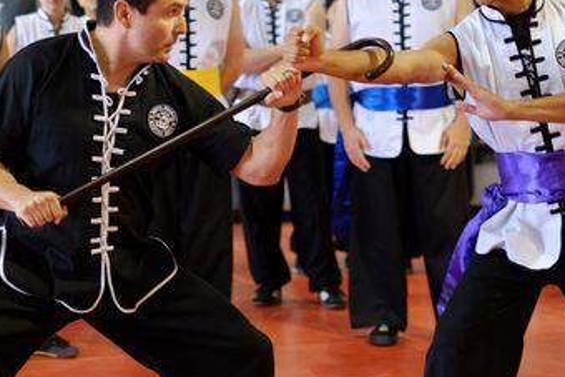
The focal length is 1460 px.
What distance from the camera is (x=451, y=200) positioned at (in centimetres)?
566

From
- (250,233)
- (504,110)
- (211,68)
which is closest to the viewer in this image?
(504,110)

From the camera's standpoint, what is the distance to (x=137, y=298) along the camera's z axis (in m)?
3.36

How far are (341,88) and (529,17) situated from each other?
2.31m

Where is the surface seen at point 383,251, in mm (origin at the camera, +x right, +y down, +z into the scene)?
(395, 248, 5753)

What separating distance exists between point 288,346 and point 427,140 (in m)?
1.00

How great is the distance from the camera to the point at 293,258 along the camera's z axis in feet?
28.7

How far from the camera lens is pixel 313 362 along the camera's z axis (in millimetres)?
5483

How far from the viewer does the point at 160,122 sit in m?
3.44

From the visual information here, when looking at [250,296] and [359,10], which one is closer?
[359,10]

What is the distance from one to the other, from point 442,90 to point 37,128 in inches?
105

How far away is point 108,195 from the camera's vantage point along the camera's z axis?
3355mm

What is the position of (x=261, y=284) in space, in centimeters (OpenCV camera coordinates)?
(-10, 46, 696)

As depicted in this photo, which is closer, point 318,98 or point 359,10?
point 359,10

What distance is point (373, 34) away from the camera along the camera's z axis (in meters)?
5.73

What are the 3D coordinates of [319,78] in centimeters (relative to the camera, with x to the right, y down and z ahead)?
(20, -59, 791)

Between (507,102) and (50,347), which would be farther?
(50,347)

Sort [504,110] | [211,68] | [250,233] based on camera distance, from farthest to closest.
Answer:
[250,233] > [211,68] > [504,110]

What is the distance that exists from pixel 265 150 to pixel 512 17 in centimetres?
66

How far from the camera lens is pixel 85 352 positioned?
18.5ft

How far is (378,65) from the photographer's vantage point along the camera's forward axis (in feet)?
10.5

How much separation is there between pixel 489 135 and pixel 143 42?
0.86 meters

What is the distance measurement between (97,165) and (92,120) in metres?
0.10
